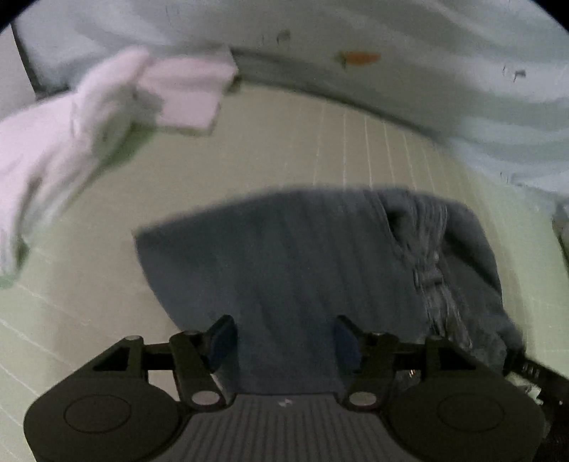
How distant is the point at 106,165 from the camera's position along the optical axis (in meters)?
0.28

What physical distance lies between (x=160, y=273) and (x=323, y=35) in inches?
15.96

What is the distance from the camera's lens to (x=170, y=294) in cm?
19.0

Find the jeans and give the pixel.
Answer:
(320, 270)

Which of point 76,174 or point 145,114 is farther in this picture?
point 145,114

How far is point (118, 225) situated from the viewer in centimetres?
24.3

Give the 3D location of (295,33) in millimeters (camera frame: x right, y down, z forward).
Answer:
(19, -355, 308)

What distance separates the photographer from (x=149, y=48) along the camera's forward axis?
13.81 inches

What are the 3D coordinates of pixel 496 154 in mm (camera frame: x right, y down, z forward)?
(468, -227, 409)

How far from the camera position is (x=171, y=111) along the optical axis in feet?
1.04

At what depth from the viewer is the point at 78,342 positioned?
182 mm

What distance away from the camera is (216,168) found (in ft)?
0.98

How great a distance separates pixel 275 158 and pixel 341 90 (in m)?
0.22

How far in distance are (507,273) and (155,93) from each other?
0.63 metres

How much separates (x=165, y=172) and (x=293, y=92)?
11.24 inches

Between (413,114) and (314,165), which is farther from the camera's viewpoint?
(413,114)

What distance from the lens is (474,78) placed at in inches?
10.92

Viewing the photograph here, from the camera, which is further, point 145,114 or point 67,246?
point 145,114
